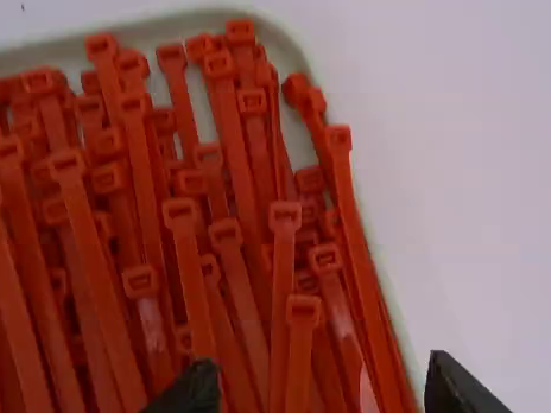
The distance from the camera to the point at (336, 277) is 5.3 inches.
The distance from the camera to the point at (221, 91) is 5.9 inches.
Measured from the camera, the point at (527, 335) is 5.8 inches away.
The distance between the lens and the point at (163, 185) is 5.6 inches.
From the lens, the point at (43, 364) is about 5.0 inches away.
In camera coordinates, the point at (48, 307) has a depth of 5.1 inches.
The Euclidean distance from the point at (527, 335) to the point at (92, 10) measures 7.5 inches.
